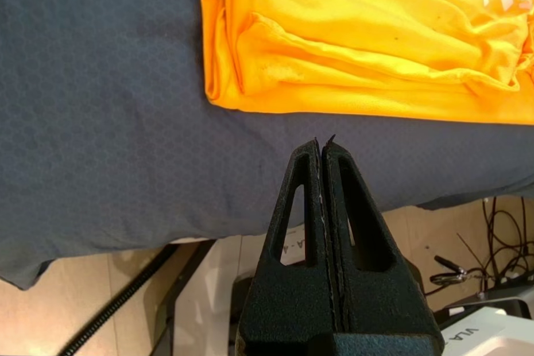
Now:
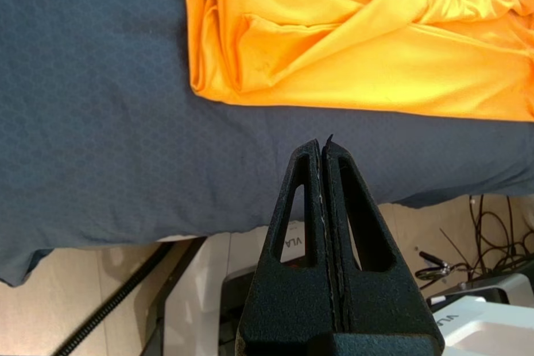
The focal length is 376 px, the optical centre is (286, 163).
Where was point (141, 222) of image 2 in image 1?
[153, 231]
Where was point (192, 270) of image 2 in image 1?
[202, 270]
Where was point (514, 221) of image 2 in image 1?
[528, 220]
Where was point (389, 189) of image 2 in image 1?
[408, 195]
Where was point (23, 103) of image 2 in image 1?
[31, 112]
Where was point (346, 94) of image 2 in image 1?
[369, 100]
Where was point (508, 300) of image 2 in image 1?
[529, 313]
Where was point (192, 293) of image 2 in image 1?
[202, 292]
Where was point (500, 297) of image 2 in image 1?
[521, 309]
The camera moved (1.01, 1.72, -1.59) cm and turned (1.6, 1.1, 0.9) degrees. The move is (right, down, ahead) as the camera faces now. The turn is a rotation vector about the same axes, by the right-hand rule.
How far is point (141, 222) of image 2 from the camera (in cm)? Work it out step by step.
Same point in image 1: (153, 231)
Lens distortion: small
With the camera's turn undone = (153, 231) rotated by (-1.6, -1.1, -0.9) degrees = (145, 245)
Disparity in y = 245 - 222 = 23 px
Pixels from centre = 245 - 163 = 82 px
Depth = (focal length × move down - pixels from centre × move ahead) / disparity = (376 × 1.72 - 82 × (-1.59)) / 23 = (646.72 - (-130.38)) / 23 = 777.1 / 23 = 33.8 cm
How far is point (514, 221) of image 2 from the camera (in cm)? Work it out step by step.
Same point in image 1: (528, 220)
Lens distortion: small
With the camera's turn undone = (528, 220) rotated by (-1.6, -1.1, -0.9) degrees = (520, 226)
Disparity in x = 520 - 514 = 6 px, too small to triangulate
Depth by eye ≈ 137.0 cm
